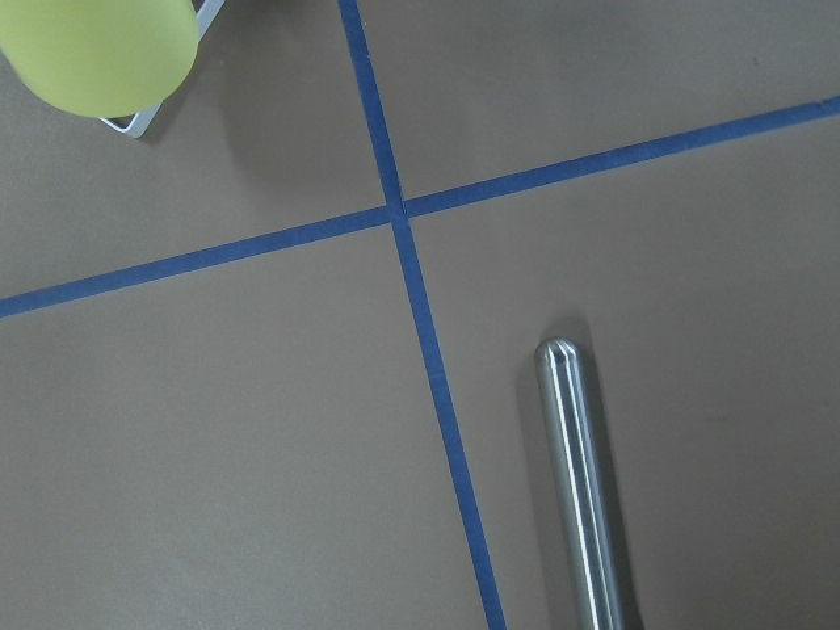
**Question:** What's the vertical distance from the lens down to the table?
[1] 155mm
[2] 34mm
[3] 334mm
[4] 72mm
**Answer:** 3

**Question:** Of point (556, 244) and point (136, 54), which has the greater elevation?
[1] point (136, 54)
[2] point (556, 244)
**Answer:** 1

